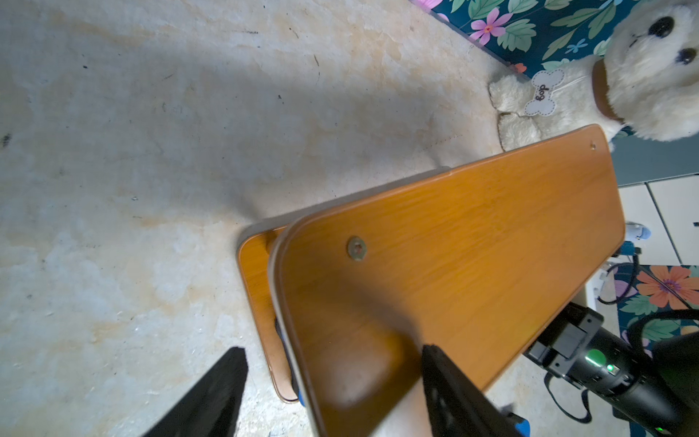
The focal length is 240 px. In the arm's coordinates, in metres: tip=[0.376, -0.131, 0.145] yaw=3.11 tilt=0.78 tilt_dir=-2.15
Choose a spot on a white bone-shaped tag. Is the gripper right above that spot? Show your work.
White bone-shaped tag: pixel (547, 79)
Where the gripper would land: (338, 358)
Error right in the image ≈ 0.345 m
Error up in the image ≈ 0.268 m
Image right, in the arm's axes = (cos(yaw), sin(yaw)) = (cos(3.11), sin(3.11)) = (-1.000, 0.032)
Image up, in the arm's axes = (-sin(yaw), cos(yaw)) = (-0.032, -1.000)
Move = error right × image right + error up × image up = 0.345 × (-1.000, 0.032) + 0.268 × (-0.032, -1.000) = (-0.354, -0.257) m
Goal = tip + move = (0.376, -0.131) + (-0.354, -0.257) = (0.022, -0.388) m
Distance to move = √((-0.354)² + (-0.257)²) = 0.437 m
Lined up (within 0.02 m)? 0.437 ≥ 0.02, so no
